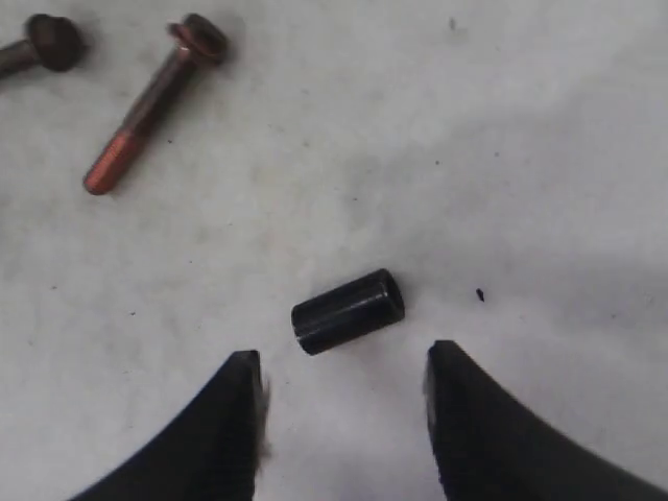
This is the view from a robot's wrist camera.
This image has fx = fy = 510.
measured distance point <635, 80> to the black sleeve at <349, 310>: 9.5 centimeters
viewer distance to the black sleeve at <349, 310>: 14.6 centimeters
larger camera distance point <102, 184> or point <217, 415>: point <102, 184>
